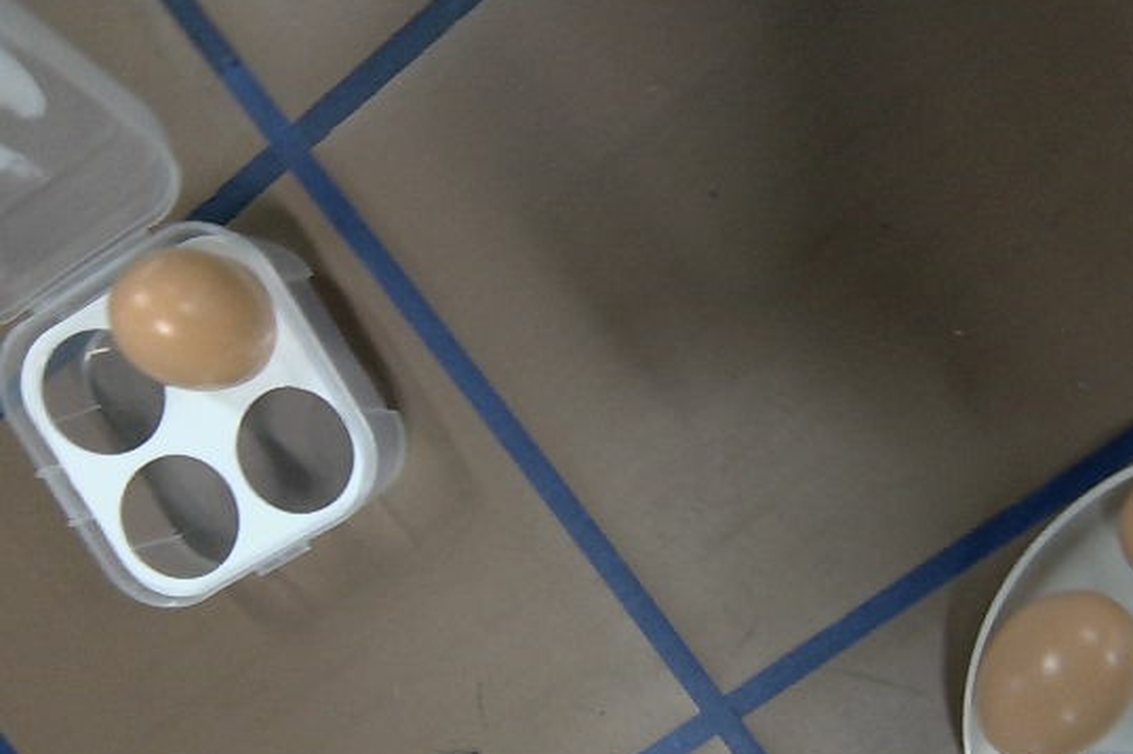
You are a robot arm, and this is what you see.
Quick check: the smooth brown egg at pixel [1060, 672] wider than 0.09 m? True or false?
False
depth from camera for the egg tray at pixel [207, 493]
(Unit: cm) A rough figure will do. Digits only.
33
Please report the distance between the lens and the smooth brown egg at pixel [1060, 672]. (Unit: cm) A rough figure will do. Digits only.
28
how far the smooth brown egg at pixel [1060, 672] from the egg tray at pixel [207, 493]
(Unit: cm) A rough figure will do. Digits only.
28
